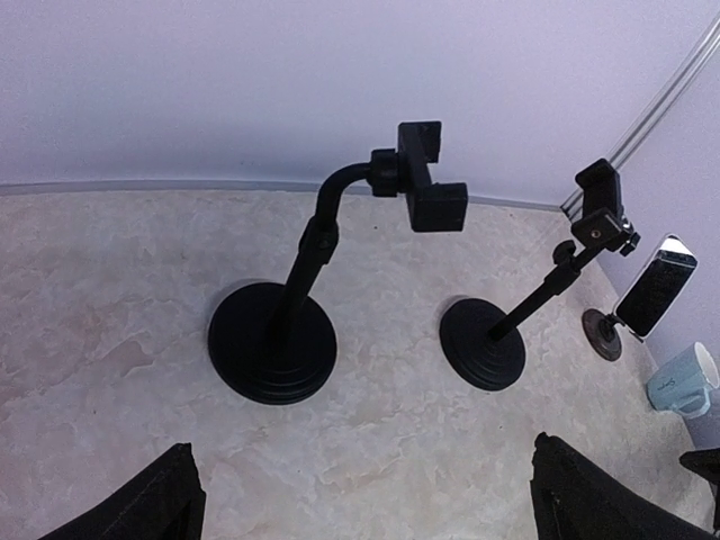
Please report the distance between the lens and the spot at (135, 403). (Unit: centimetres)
25.7 cm from the camera.
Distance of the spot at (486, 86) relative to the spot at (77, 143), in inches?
Best guess: 19.4 in.
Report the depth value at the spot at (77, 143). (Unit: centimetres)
The spot at (77, 143) sits about 33.2 cm away.
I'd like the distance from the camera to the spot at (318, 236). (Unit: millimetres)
About 227 mm from the camera.
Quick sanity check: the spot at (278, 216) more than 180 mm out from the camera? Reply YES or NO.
YES.
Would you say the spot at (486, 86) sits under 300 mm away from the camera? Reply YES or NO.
NO.
